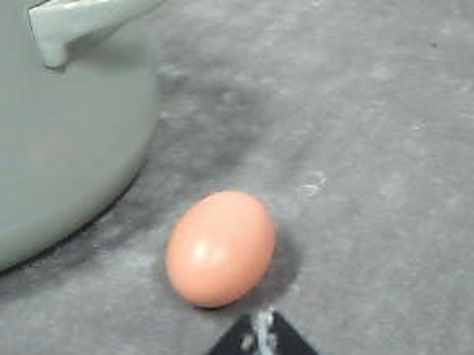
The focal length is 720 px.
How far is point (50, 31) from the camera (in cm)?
28.0
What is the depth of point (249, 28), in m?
0.557
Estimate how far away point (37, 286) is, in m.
0.330
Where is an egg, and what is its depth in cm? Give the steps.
Pixel: (220, 247)
Opposite edges: (177, 292), (264, 205)
Size in pixels = √((264 - 177)² + (292 - 205)²) = 123 px
True size ≈ 5.3 cm
Depth = focal length × true size / size in pixels = 720 × 5.3 / 123 = 31.0 cm
